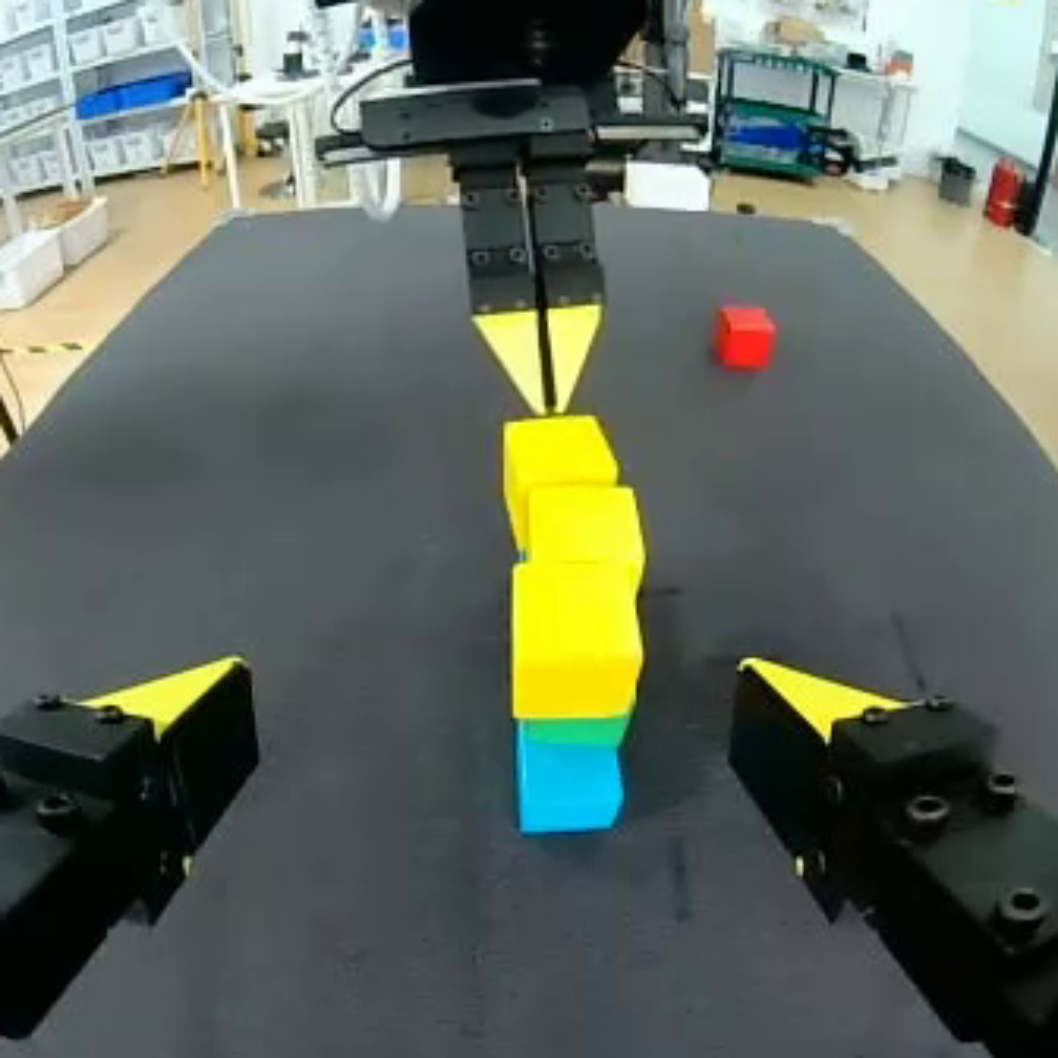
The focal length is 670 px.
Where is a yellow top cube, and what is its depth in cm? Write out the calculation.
Position in the image: (577, 524)
Edges: (527, 538), (640, 538)
Apparent span = 640 − 527 = 113 px
True span ≈ 3.1 cm
Distance from the camera = focal length × true span / apparent span = 670 × 3.1 / 113 = 18.4 cm
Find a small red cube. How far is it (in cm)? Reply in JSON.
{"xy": [744, 335], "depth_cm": 40.3}
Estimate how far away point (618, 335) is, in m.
0.45
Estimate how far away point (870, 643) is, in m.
0.24
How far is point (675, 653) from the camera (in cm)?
24.6
